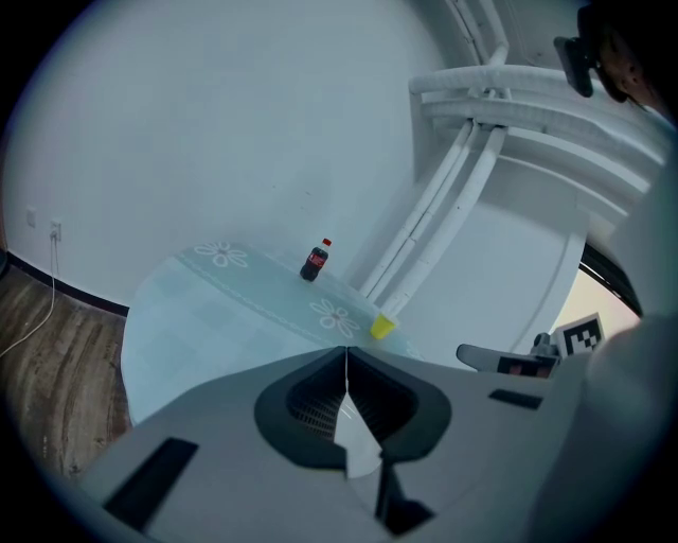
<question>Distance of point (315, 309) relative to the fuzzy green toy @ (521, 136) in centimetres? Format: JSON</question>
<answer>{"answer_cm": null}</answer>
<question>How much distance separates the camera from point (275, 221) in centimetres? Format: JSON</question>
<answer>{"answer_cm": 71.9}</answer>
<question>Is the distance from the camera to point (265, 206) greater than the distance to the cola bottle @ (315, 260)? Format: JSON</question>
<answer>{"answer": true}</answer>
